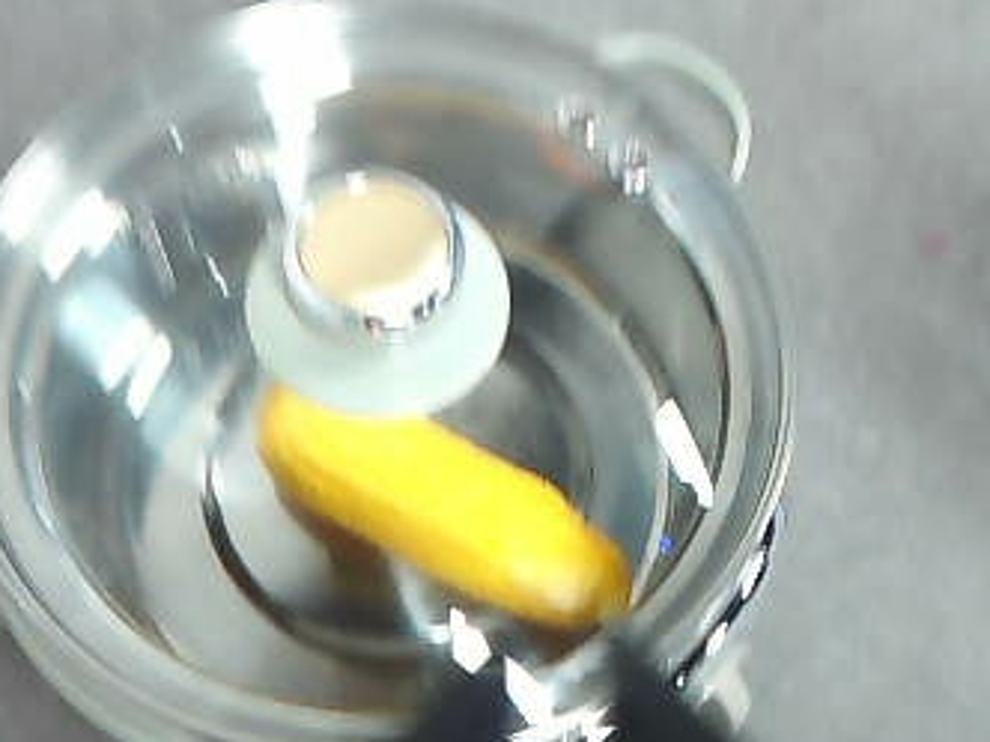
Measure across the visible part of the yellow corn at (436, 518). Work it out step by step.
Physical span: about 4.3 cm
Edges: (412, 564), (475, 445)
Apparent span = sqrt((475 - 412)^2 + (564 - 445)^2) = 135 px
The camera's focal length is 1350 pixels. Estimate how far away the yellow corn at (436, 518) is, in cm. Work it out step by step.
Depth = focal length * physical span / apparent span = 1350 * 4.3 / 135 = 43.0 cm
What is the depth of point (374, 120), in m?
0.450
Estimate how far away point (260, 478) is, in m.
0.490
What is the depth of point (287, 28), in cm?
42.6
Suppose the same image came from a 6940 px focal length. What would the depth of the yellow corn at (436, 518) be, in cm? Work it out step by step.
Depth = focal length * physical span / apparent span = 6940 * 4.3 / 135 = 221.1 cm
